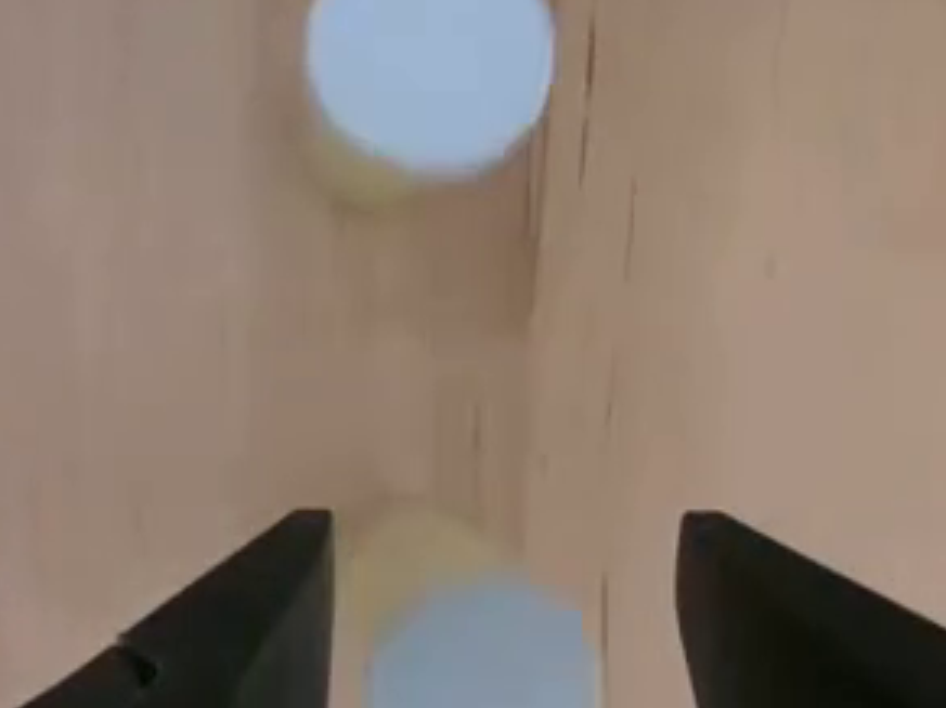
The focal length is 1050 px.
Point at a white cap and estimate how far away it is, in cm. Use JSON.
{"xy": [430, 43], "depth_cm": 12.9}
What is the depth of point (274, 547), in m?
0.093
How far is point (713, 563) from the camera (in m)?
0.095
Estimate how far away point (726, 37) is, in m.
0.180
